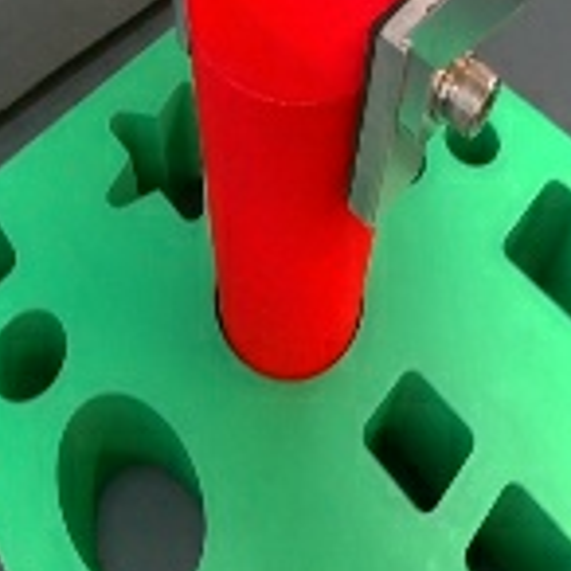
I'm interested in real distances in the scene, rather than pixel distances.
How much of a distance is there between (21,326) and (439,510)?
0.145 metres

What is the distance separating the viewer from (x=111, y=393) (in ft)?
0.651

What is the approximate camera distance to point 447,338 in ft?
0.685

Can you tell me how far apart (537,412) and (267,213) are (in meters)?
0.109

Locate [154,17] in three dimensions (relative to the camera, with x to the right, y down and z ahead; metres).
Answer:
(-0.078, -0.120, 0.354)

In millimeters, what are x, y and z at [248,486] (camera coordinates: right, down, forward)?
(-11, 45, 187)

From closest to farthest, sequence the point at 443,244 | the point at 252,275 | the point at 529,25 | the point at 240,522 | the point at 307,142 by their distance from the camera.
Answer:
1. the point at 307,142
2. the point at 252,275
3. the point at 240,522
4. the point at 443,244
5. the point at 529,25

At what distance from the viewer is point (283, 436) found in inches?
7.63

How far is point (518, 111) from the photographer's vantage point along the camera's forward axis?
0.821 ft

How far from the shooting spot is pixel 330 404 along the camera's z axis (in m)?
0.198

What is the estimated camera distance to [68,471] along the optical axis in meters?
0.198

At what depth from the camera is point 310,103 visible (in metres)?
0.117

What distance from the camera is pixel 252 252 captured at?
15.6 cm

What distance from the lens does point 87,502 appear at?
22.0 centimetres

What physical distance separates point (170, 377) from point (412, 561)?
0.277 ft

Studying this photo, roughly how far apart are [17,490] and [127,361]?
0.144ft

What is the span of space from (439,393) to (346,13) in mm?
108

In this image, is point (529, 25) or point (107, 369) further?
point (529, 25)

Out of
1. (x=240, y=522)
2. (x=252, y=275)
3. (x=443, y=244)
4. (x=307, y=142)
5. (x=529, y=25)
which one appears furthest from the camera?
(x=529, y=25)

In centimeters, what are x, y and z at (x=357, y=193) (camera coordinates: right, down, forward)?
(1.6, -1.5, 13.4)

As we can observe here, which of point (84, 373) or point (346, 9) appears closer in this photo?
point (346, 9)

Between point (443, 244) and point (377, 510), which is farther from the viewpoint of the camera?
point (443, 244)

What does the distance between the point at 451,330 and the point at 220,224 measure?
0.091 meters
